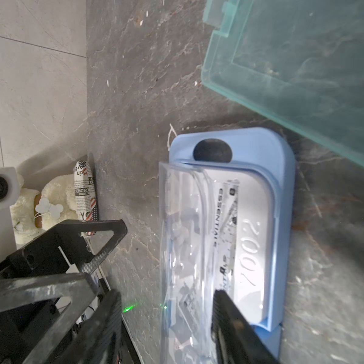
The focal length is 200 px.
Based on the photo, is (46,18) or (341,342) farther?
(46,18)

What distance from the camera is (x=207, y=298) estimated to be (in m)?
0.151

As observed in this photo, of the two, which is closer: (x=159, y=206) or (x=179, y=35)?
(x=179, y=35)

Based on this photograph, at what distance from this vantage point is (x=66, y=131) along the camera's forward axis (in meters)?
0.510

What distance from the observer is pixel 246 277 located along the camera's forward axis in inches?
4.79

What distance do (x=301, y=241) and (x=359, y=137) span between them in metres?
0.054

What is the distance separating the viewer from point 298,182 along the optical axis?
113 mm

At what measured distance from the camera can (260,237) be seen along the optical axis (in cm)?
11.1

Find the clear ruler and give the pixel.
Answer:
(229, 220)

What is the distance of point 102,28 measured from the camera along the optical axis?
0.330m

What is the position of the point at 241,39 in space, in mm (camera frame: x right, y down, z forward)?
(37, -85, 133)

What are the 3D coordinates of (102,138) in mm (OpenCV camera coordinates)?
(-151, -78, 377)

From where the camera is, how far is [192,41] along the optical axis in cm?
16.9

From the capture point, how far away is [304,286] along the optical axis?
0.117 m

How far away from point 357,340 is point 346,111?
9.9cm

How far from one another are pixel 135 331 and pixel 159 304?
0.399 feet

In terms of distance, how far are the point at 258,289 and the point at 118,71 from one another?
301 mm
